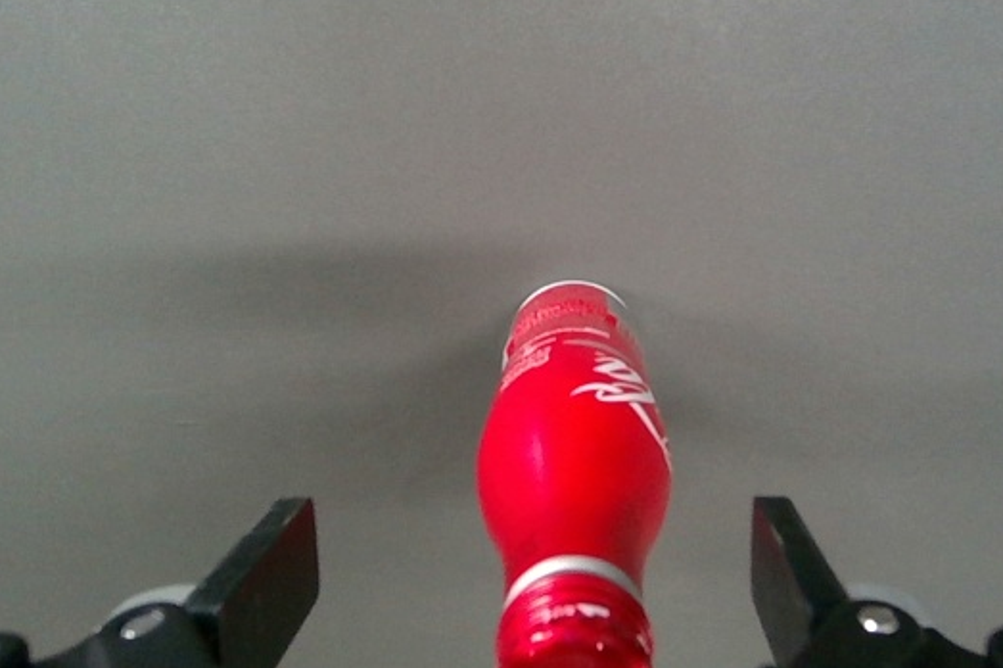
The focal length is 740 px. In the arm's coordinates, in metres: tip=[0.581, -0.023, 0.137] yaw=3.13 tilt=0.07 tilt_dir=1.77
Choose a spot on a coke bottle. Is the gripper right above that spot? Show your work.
Coke bottle: at (572, 488)
Spot straight below the gripper: (526, 510)
Gap right in the picture ≈ 0.010 m
Gap up in the picture ≈ 0.008 m
Picture right, in the arm's axes = (cos(yaw), sin(yaw)) = (cos(3.13), sin(3.13)) = (-1.000, 0.012)
Picture up, in the arm's axes = (-sin(yaw), cos(yaw)) = (-0.012, -1.000)
Move = gap right × picture right + gap up × picture up = 0.010 × (-1.000, 0.012) + 0.008 × (-0.012, -1.000) = (-0.010, -0.008) m
New position = tip + move = (0.581, -0.023) + (-0.010, -0.008) = (0.571, -0.031) m
Length of the move = √((-0.010)² + (-0.008)²) = 0.013 m
Lined up (within 0.02 m)? 0.013 < 0.02, so yes
